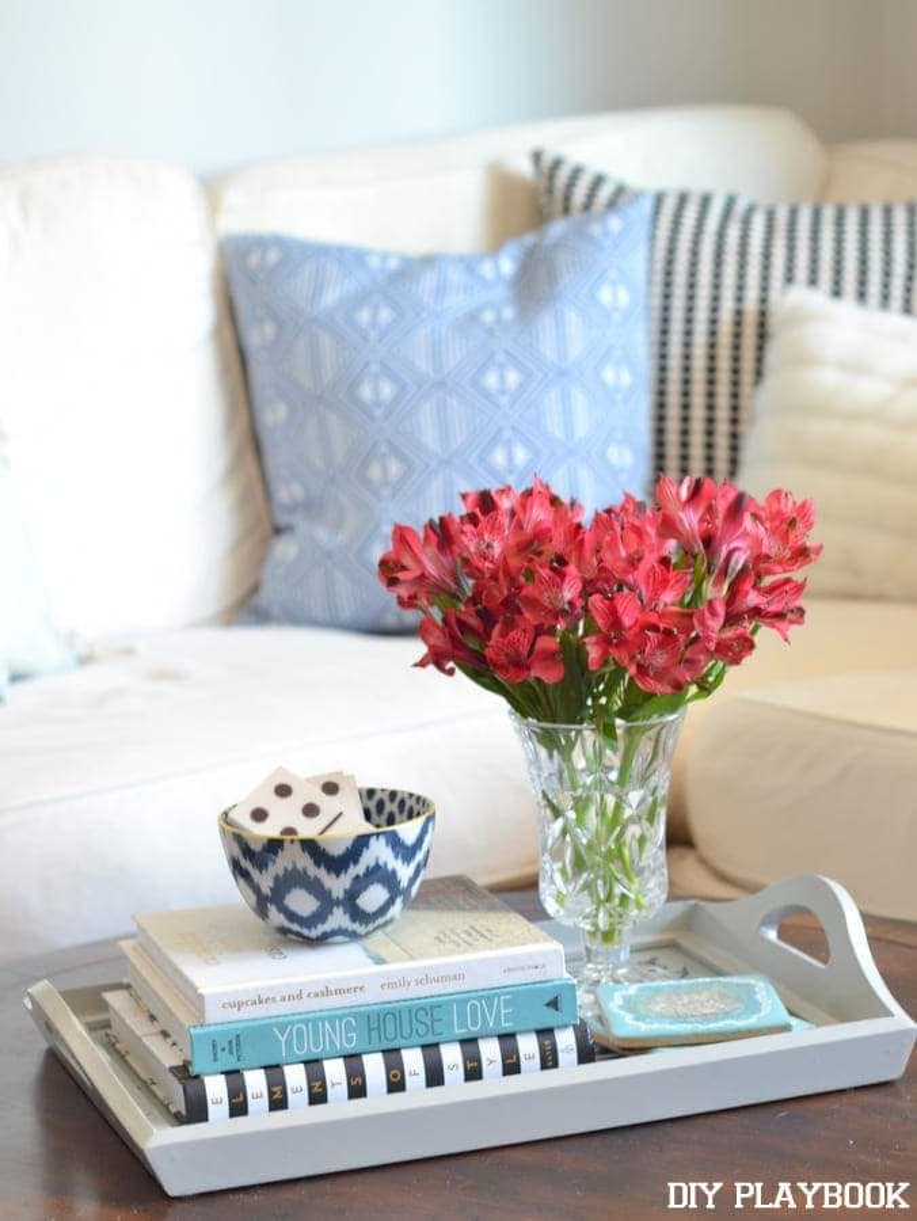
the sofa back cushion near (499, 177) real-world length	0.73m
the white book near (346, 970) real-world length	0.24m
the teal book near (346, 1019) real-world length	0.25m
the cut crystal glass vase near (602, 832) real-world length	0.18m
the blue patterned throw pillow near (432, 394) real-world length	0.46m
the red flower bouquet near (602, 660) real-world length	0.32m
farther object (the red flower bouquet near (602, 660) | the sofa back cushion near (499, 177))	the sofa back cushion
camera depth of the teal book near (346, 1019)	1.62m
